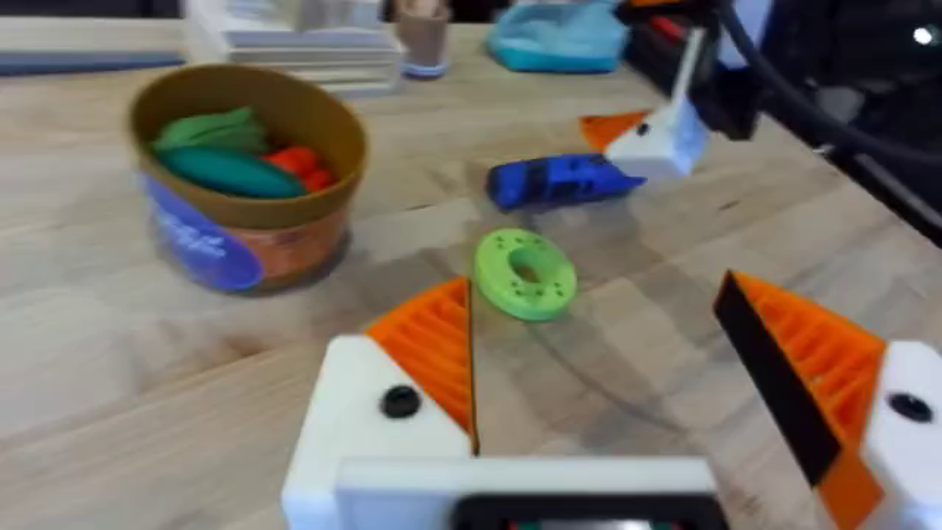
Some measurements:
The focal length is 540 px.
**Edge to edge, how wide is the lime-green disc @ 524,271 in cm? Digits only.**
8.7

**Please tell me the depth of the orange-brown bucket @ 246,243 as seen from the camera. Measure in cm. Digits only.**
31.7

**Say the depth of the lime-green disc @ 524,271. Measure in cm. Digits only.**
46.6

